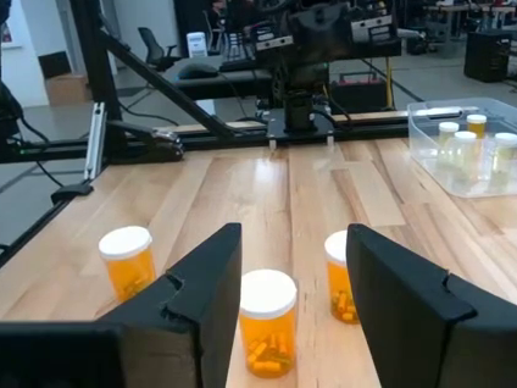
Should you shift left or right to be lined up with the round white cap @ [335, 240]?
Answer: right
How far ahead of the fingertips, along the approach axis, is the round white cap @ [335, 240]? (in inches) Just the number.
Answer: 7.1
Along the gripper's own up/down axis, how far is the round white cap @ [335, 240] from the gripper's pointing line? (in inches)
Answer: 4.3 down
